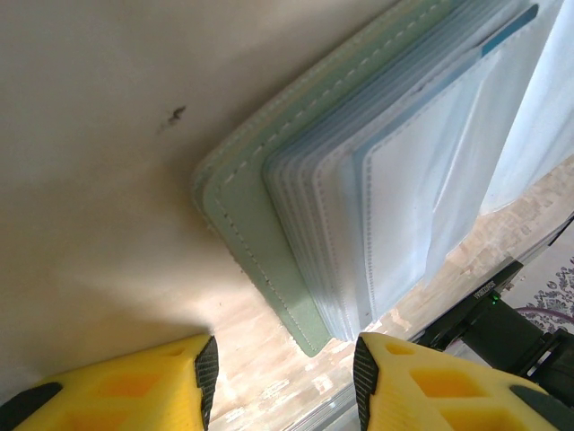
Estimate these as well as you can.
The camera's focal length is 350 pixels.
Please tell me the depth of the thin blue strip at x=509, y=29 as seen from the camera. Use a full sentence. Seen from the camera, the thin blue strip at x=509, y=29 lies at a depth of 6.3 cm.
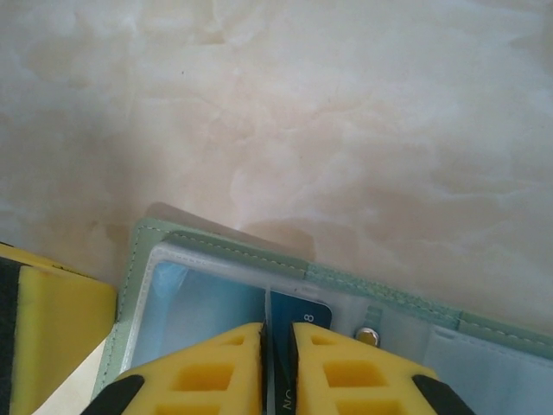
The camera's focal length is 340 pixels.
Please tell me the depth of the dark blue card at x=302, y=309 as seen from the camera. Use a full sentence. Seen from the camera, the dark blue card at x=302, y=309 lies at a depth of 9.7 cm.
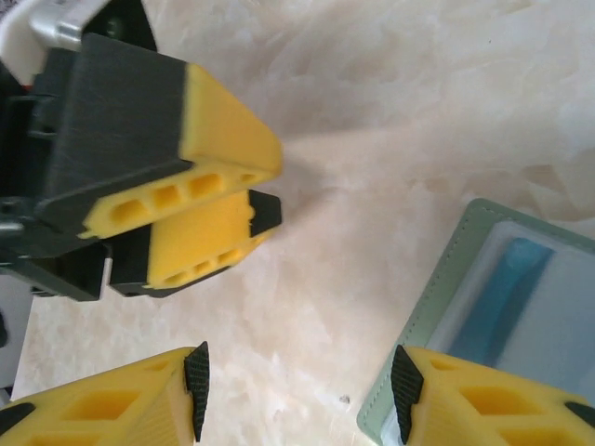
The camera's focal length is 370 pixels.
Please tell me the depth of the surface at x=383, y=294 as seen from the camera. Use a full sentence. Seen from the camera, the surface at x=383, y=294 lies at a depth of 16.0 cm.
